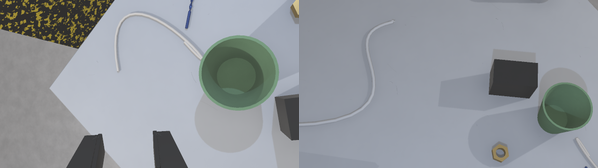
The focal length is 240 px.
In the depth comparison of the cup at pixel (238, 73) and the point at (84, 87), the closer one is the cup at pixel (238, 73).
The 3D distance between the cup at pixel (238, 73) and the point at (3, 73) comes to 1.63 m.
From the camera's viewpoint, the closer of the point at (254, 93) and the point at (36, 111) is the point at (254, 93).
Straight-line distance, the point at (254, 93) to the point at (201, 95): 0.08 m.
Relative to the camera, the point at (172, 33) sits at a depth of 0.36 m.
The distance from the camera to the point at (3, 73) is 1.56 m.
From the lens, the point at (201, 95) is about 0.34 m away.
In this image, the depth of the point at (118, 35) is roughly 0.39 m.
